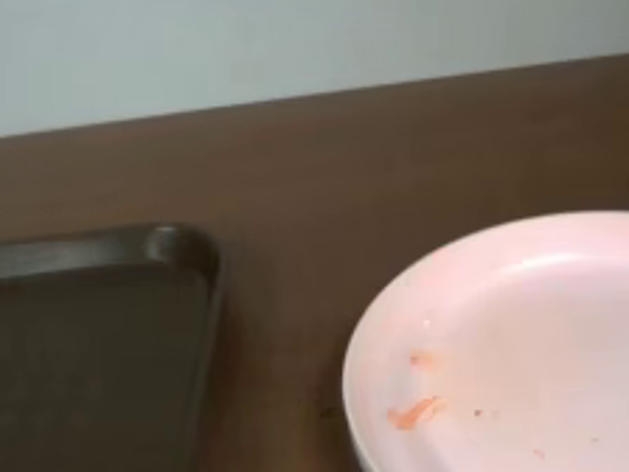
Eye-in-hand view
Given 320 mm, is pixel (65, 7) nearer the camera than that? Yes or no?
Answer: no
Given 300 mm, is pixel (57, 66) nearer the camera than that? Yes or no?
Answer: no
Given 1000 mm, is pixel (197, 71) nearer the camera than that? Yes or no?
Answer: yes
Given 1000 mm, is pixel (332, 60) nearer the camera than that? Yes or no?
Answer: yes
